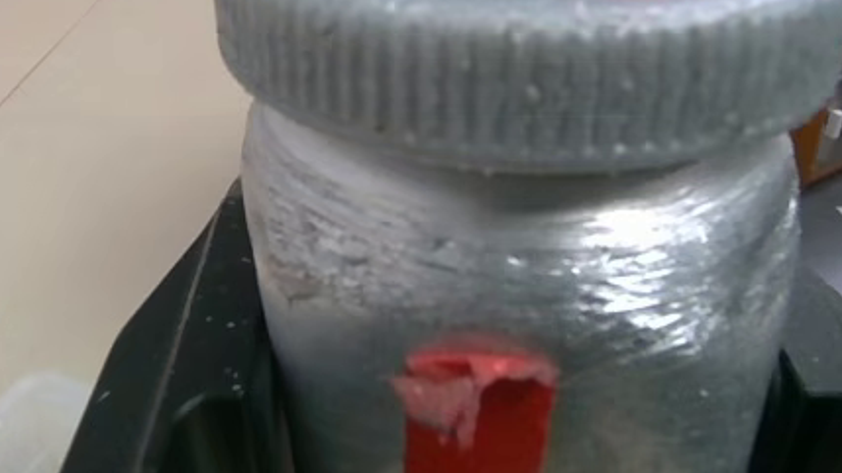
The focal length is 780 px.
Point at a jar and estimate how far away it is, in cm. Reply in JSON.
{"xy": [483, 201], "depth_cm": 5.4}
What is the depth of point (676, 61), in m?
0.05
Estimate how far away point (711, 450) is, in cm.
6.0
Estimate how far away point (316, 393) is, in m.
0.06
